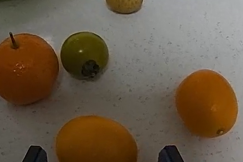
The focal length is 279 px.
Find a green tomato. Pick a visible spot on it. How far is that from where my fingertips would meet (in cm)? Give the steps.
Where the fingertips would meet: at (104, 154), depth ≈ 12.9 cm
Green tomato: at (84, 54), depth ≈ 15.6 cm
Forward = object depth − fingertip depth = 15.6 − 12.9 = 2.7 cm
Right of the fingertips ≈ -1.1 cm
Down from the fingertips ≈ -4.9 cm
Straight-line distance = √(forward² + right² + down²) = √(2.7² + (-1.1)² + (-4.9)²) = 5.7 cm
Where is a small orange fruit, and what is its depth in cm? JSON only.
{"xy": [96, 151], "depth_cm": 11.3}
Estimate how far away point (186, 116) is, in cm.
13.5
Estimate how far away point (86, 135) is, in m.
0.12
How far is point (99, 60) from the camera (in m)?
0.16
